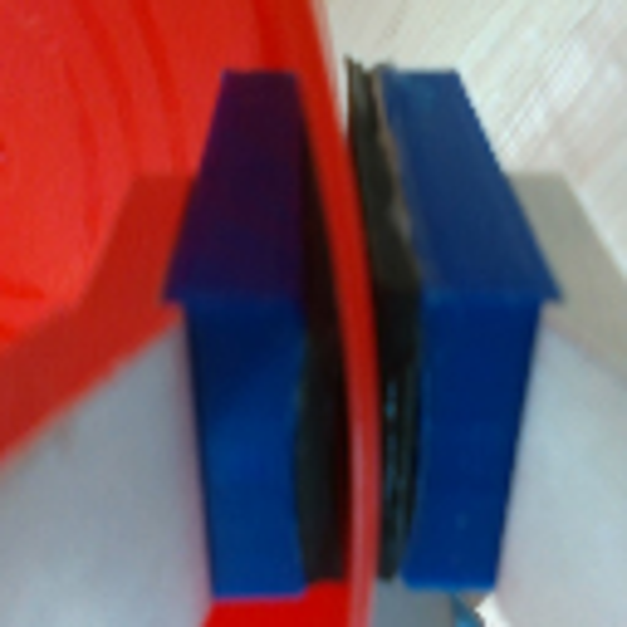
- Determine whether the spot at pixel [565, 66] is located at a distance greater than 0.13m from the camera. (Y/N)
= Y
- Tell me the distance from the camera to the spot at pixel [492, 41]. Answer in m. A rough figure will do.
= 0.22
- Depth reading at the spot at pixel [570, 129] in m? A rough figure will do.
= 0.23
- Tell me how far into the scene the spot at pixel [458, 46] sits, measured from the camera. Answer in m. A rough figure will do.
= 0.22
- Distance of the spot at pixel [570, 129] relative to the spot at pixel [492, 41] in m? A rough figure will do.
= 0.04
